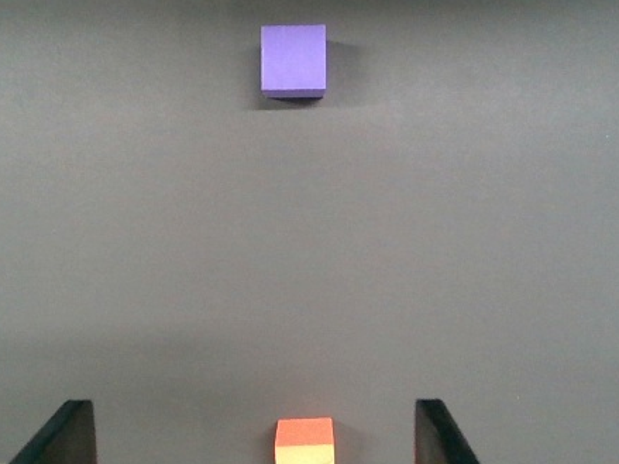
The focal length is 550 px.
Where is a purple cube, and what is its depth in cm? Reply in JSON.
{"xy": [293, 48], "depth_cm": 52.0}
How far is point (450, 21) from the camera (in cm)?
56.3
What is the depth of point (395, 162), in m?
0.581
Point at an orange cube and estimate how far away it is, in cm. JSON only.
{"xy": [306, 446], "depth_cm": 55.7}
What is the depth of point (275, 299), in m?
0.601
